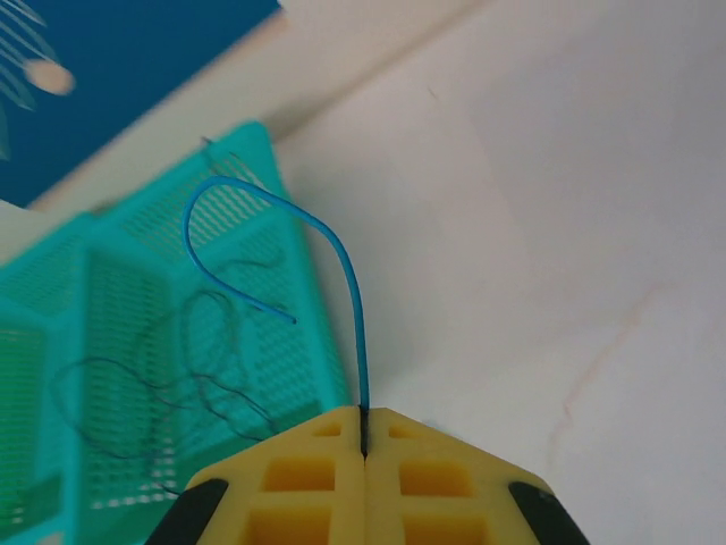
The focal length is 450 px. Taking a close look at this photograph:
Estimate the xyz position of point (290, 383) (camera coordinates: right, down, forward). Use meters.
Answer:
(-0.067, 0.106, 0.428)

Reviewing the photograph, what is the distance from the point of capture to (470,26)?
489 millimetres

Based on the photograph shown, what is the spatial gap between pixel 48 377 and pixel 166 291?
24.5cm

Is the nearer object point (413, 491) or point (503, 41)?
point (413, 491)

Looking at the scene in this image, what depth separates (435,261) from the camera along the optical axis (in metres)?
0.408

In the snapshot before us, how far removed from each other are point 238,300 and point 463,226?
0.842 feet

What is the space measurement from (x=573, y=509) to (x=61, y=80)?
0.586m

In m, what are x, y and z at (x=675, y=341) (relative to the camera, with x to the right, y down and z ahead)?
(0.215, 0.047, 0.301)

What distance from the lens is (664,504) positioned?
274 mm

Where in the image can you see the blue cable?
(345, 260)

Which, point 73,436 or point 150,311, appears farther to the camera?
point 150,311

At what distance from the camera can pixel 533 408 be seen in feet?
1.074

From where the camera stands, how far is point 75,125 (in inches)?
19.21

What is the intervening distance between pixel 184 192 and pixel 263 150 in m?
0.123

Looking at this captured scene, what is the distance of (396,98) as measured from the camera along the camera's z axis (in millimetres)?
502

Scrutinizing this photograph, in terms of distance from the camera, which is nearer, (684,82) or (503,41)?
(684,82)

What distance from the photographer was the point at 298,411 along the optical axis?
413mm

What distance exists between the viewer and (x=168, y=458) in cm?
43.9
